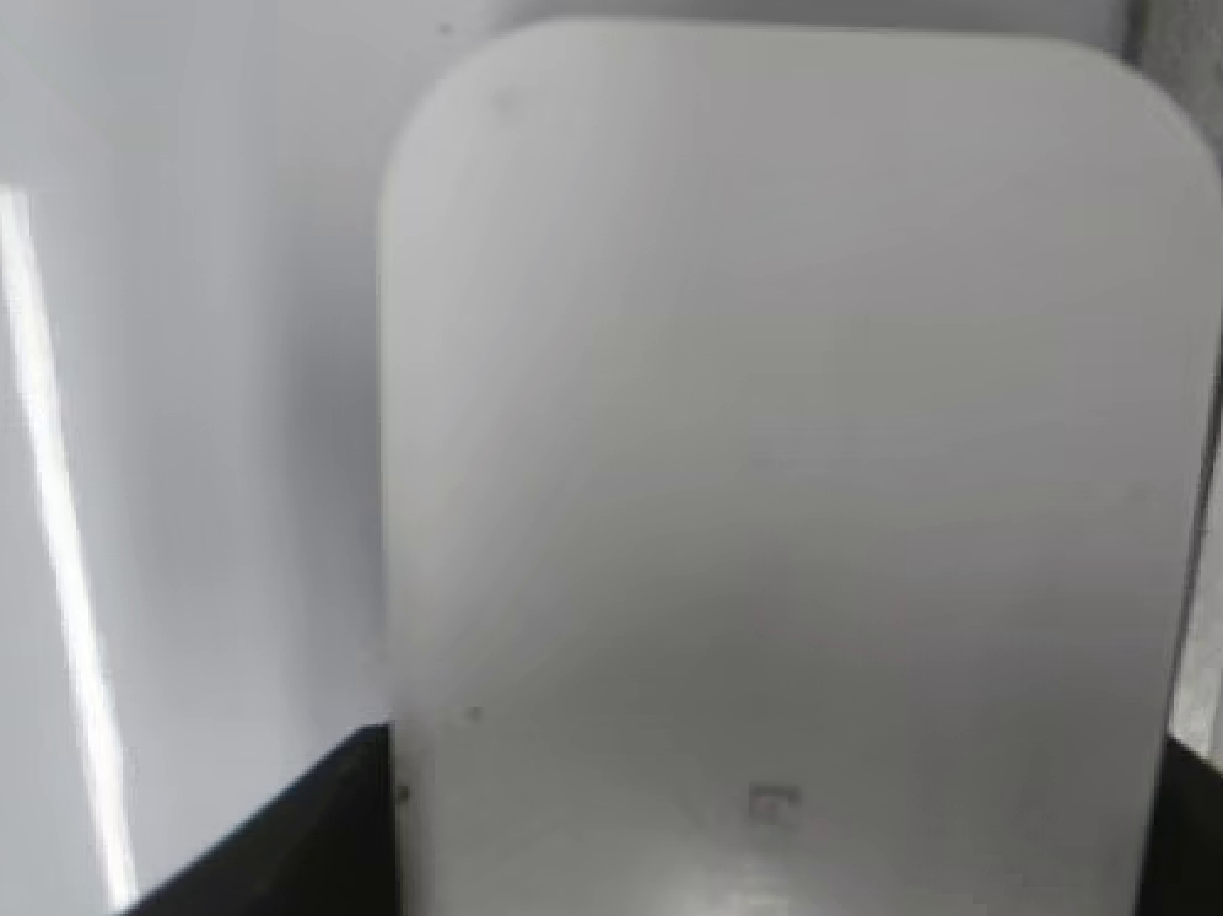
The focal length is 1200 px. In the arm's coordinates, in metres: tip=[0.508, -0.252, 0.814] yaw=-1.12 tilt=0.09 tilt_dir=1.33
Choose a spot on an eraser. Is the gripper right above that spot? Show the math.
Eraser: pixel (787, 617)
Where the gripper would land: (743, 797)
Offset right in the picture ≈ 0.005 m
Offset up in the picture ≈ 0.028 m
Picture right, in the arm's axes = (cos(yaw), sin(yaw)) = (cos(-1.12), sin(-1.12)) = (0.436, -0.900)
Picture up, in the arm's axes = (-sin(yaw), cos(yaw)) = (0.900, 0.436)
Move = offset right × picture right + offset up × picture up = 0.005 × (0.436, -0.900) + 0.028 × (0.900, 0.436) = (0.027, 0.008) m
Target = tip + move = (0.508, -0.252) + (0.027, 0.008) = (0.535, -0.244) m
Length of the move = √(0.027² + 0.008²) = 0.028 m
Lined up (within 0.02 m)? 0.028 ≥ 0.02, so no
